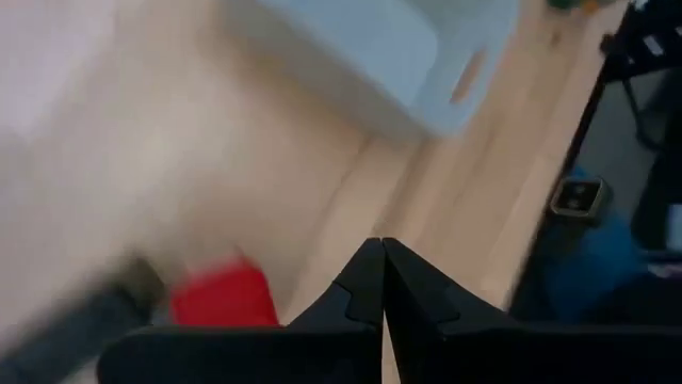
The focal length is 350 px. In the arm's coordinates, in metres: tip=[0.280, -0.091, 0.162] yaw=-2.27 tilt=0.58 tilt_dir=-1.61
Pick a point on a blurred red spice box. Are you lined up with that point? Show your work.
Blurred red spice box: pixel (218, 296)
Spot straight below the gripper: (257, 220)
Gap right in the image ≈ -0.037 m
Gap up in the image ≈ -0.031 m
Image right, in the arm's axes = (cos(yaw), sin(yaw)) = (cos(-2.27), sin(-2.27)) = (-0.644, -0.765)
Image up, in the arm's axes = (-sin(yaw), cos(yaw)) = (0.765, -0.644)
Move = gap right × image right + gap up × image up = -0.037 × (-0.644, -0.765) + (-0.031) × (0.765, -0.644) = (0.000, 0.048) m
Goal = tip + move = (0.280, -0.091) + (0.000, 0.048) = (0.280, -0.043) m
Distance to move = √(0.000² + 0.048²) = 0.048 m
Lined up (within 0.02 m)? 0.048 ≥ 0.02, so no
